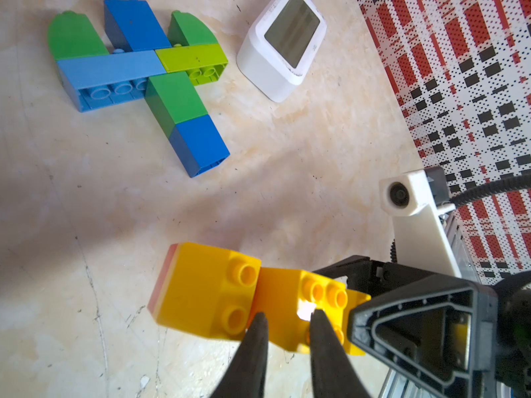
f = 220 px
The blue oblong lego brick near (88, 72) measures 0.8 inches across.
